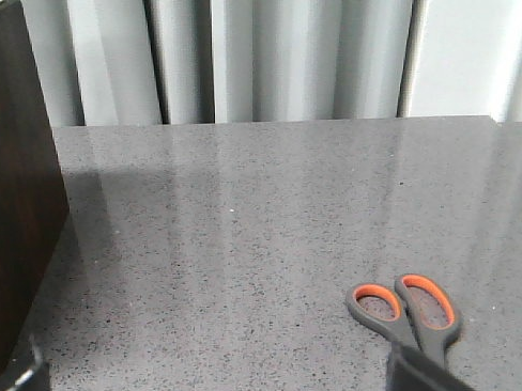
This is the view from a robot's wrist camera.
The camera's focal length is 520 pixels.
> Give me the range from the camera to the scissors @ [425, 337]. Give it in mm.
around 368 mm
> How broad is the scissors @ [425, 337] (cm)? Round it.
around 8 cm
